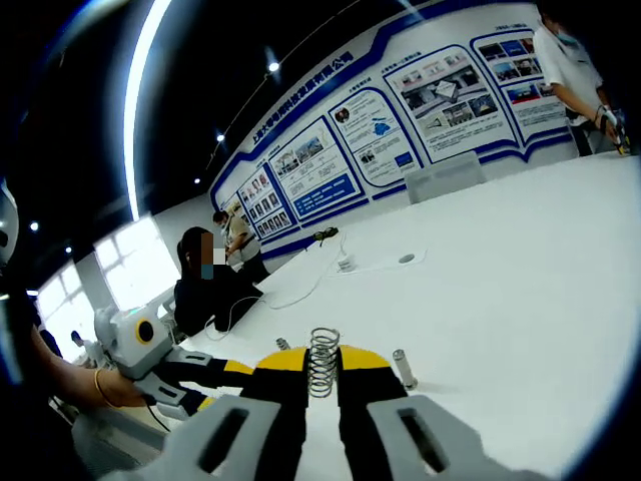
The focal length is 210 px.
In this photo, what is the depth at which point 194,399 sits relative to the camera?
0.128 metres

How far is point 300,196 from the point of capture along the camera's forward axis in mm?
2910

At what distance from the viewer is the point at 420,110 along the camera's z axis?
60.53 inches

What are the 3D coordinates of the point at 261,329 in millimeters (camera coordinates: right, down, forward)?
(-154, 201, 479)

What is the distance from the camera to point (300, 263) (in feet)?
3.080

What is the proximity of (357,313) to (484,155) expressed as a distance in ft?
6.599

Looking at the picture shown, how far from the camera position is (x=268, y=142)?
2.749 metres

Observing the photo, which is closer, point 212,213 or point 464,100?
point 464,100

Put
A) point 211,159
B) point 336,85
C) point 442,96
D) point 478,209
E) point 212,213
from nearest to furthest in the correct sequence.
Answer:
point 478,209 < point 442,96 < point 336,85 < point 211,159 < point 212,213

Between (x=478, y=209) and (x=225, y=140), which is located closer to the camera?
(x=478, y=209)

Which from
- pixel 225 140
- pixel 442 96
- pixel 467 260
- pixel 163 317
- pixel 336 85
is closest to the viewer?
pixel 467 260

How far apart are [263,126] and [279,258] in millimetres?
2362

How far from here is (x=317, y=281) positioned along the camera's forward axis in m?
0.621

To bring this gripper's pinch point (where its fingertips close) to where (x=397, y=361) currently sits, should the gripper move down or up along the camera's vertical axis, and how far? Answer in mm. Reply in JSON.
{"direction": "down", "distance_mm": 42}

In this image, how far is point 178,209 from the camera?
3.963m

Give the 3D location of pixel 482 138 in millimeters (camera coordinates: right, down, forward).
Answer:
(1446, -1000, 1327)

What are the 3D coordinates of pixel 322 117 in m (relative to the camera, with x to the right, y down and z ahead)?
(-0.026, -1.526, 2.134)

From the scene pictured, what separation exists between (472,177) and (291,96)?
7.917ft

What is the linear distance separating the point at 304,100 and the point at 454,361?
2.770 m

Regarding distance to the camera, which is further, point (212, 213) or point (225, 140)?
point (212, 213)

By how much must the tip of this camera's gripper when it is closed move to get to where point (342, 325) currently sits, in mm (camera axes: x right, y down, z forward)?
(27, 75, 230)

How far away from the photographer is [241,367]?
7.20 inches

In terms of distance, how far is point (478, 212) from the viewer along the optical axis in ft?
1.606

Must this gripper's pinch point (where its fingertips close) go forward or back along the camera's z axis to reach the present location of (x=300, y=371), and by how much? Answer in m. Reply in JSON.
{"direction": "back", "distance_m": 0.051}

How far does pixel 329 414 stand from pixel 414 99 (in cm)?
224.6

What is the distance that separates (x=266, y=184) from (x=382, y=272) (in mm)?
3087

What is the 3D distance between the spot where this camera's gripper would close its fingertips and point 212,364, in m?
0.153
